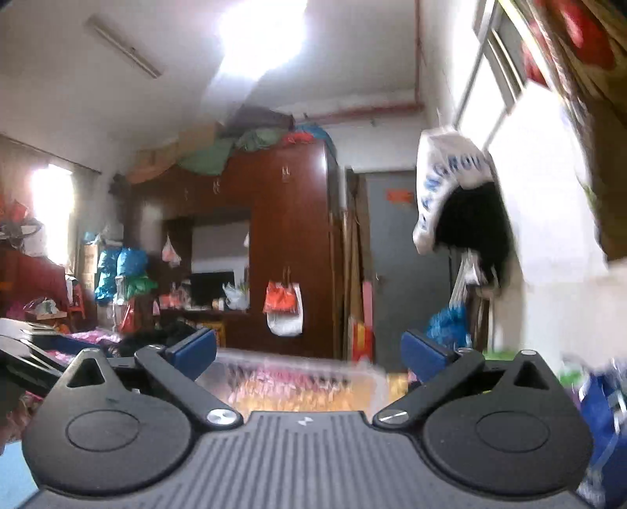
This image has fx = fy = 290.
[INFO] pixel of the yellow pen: no yellow pen in view
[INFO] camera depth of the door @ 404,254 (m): 2.60
